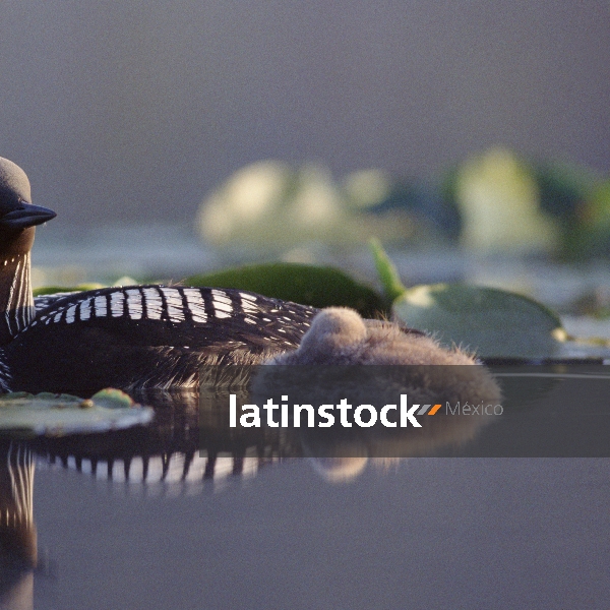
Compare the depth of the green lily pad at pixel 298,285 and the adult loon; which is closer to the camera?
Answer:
the adult loon
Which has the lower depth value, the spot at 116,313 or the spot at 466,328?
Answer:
the spot at 116,313
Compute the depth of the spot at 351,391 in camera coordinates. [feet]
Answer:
4.2 ft
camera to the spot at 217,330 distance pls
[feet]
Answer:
4.5 ft
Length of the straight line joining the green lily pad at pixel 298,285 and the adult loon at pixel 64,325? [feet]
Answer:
1.1 ft
